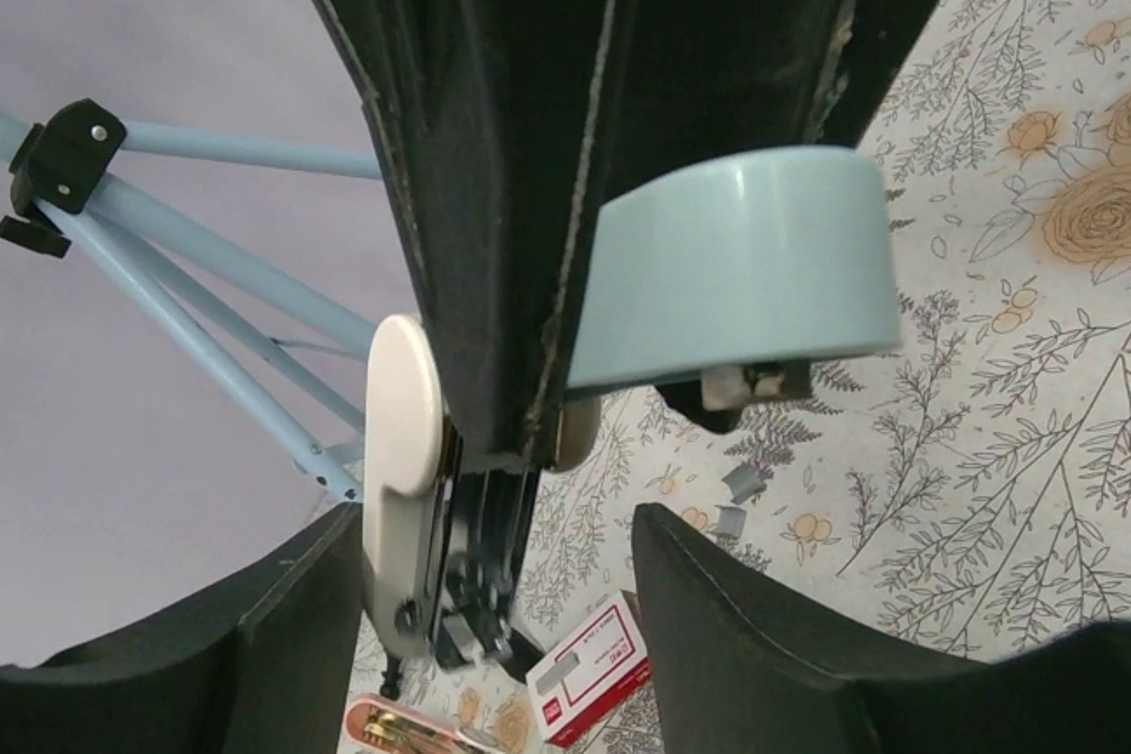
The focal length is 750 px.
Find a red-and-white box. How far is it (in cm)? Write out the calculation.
Position in the image: (591, 669)
Edges: (563, 641), (623, 701)
Span in the image = √((623 − 563)² + (701 − 641)²) = 85 px
Actual span ≈ 4.0 cm
Depth = focal length × actual span ÷ span in the image = 750 × 4.0 ÷ 85 = 35.3 cm
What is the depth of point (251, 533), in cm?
66.3
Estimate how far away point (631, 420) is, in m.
0.408
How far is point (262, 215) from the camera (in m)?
0.580
